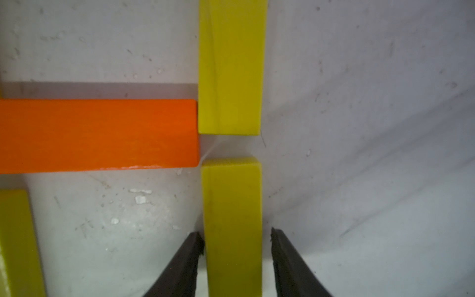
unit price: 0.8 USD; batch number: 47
Along the viewing direction, how far away is the orange painted bar at (x=97, y=134)? Roughly is fine. Spell it out.
Three inches
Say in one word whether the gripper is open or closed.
open
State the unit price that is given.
0.8 USD
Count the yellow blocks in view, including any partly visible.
three
In this wrist-cam shot, is the orange painted bar at (x=97, y=134) on the left or the right side of the fingers?
Left
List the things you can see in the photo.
colored blocks, dark gripper fingers, pale surface
